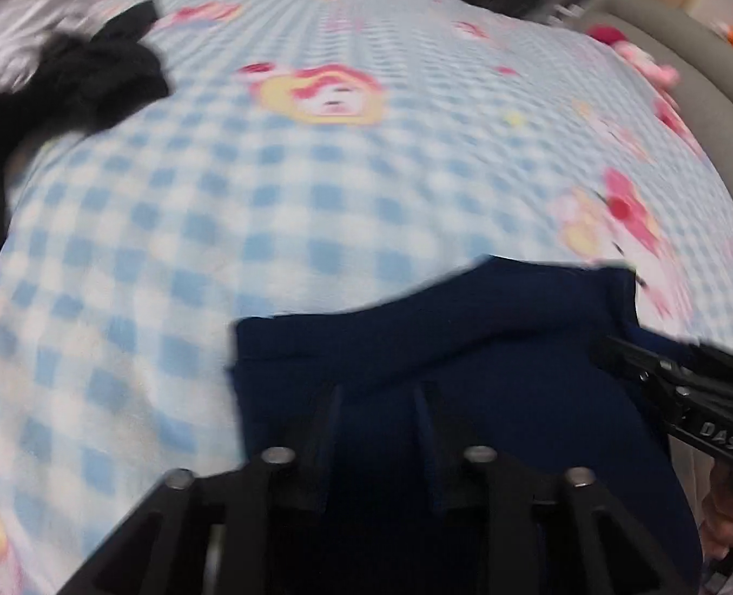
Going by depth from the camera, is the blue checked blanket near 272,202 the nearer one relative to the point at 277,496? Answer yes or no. No.
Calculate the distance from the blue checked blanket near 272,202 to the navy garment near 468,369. They're about 0.114 metres apart.
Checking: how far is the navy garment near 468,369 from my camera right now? Around 0.134 metres.
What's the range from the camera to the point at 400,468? Roughly 0.106 metres.
